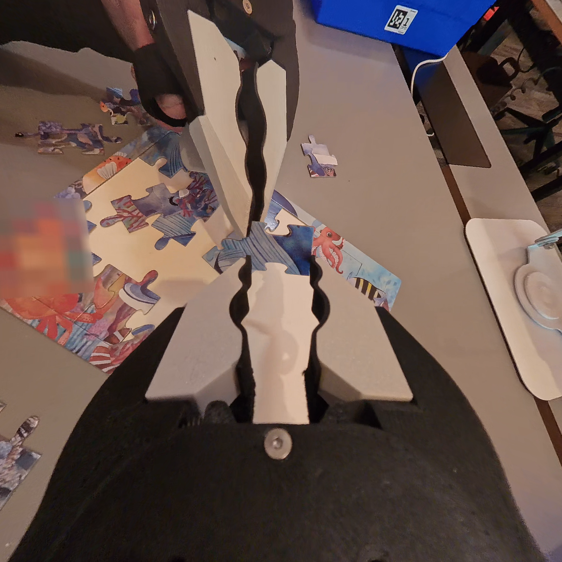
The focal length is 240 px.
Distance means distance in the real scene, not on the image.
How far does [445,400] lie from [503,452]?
0.904 feet

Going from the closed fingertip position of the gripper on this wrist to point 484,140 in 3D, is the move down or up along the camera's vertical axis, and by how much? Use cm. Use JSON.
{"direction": "up", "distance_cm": 22.1}

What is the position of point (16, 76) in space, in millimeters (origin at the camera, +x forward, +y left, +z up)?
(213, 239, 185)

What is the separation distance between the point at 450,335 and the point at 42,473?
1.153 ft

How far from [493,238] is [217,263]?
362 millimetres

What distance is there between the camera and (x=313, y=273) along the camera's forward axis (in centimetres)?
12.8

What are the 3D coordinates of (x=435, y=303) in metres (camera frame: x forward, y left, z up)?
(0.262, -0.172, -0.025)

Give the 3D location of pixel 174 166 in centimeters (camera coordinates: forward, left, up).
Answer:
(22.9, 10.3, 11.2)

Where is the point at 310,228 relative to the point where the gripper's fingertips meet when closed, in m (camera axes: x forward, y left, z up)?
(0.094, -0.031, 0.040)

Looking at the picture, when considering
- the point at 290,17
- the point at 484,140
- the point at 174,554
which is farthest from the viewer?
the point at 484,140

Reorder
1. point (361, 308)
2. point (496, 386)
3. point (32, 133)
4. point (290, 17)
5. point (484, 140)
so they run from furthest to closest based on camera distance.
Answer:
point (484, 140) → point (496, 386) → point (32, 133) → point (290, 17) → point (361, 308)

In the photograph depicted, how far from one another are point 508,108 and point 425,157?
100.30 inches

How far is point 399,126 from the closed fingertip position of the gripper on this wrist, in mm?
333

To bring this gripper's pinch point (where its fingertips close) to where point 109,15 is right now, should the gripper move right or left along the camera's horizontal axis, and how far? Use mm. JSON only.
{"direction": "left", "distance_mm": 112}

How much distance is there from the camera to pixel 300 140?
0.284 meters

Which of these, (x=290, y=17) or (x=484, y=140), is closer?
(x=290, y=17)

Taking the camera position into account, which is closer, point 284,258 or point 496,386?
point 284,258

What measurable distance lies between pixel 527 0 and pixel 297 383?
86.04 inches

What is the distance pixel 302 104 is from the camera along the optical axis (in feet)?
0.996

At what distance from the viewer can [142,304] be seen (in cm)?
18.5

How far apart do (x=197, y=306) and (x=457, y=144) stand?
1.549 feet

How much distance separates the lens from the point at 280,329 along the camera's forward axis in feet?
0.682

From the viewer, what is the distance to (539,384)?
262mm

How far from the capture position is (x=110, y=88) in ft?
0.772

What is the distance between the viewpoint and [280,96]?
14.7 cm

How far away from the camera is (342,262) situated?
0.246 m
